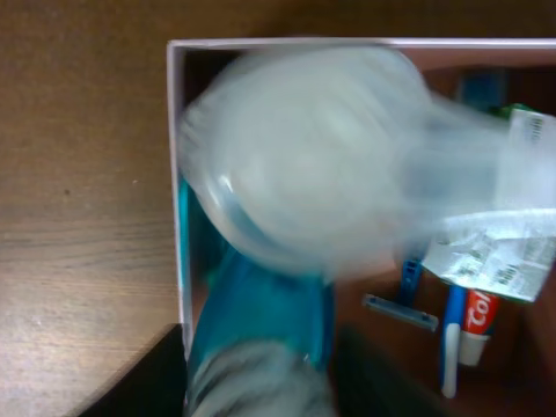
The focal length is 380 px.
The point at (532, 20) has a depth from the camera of 0.201 m.
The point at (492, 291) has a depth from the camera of 0.180 m.
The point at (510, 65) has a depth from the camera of 0.194 m.
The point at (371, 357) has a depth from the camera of 0.074 m.
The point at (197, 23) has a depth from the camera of 0.209 m.
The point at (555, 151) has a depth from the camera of 0.166 m.
